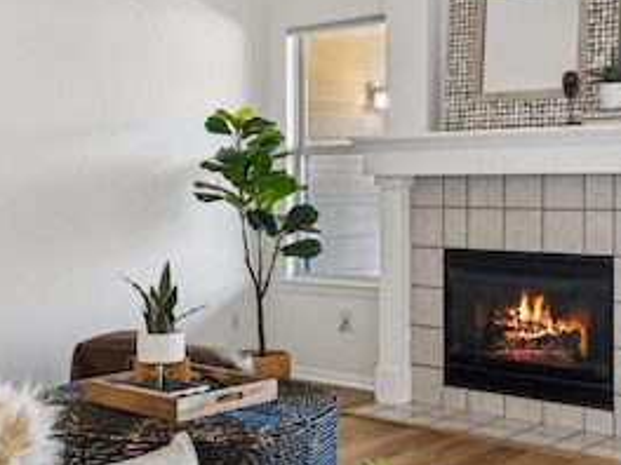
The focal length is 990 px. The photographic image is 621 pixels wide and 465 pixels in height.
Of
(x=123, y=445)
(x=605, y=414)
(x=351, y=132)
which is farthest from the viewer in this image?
(x=351, y=132)

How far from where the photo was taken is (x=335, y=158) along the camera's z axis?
5.98 meters

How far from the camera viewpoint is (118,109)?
17.2 feet

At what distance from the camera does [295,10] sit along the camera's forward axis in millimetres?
5999

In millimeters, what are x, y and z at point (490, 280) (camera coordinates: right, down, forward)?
(902, 240, 5024)

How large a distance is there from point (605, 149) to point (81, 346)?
2.51 meters

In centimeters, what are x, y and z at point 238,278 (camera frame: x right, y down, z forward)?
(-44, 28, 605)

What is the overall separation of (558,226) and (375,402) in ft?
4.56

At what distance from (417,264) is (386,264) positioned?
6.6 inches

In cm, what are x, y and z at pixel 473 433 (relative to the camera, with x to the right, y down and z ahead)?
(76, 93, 465)

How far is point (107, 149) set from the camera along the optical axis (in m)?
5.20

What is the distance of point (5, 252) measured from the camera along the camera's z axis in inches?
187

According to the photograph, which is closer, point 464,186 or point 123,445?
point 123,445

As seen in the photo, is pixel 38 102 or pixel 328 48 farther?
pixel 328 48

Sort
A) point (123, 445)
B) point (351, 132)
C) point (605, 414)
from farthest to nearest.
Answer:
point (351, 132)
point (605, 414)
point (123, 445)

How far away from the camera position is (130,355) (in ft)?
13.9

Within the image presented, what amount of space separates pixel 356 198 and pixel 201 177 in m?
0.93

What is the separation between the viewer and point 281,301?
613 cm

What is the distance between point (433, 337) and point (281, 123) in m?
1.71

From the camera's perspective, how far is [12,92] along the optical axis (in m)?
4.74

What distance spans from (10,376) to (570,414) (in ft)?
8.76

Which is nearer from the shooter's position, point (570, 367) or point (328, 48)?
point (570, 367)

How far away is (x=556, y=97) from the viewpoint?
186 inches
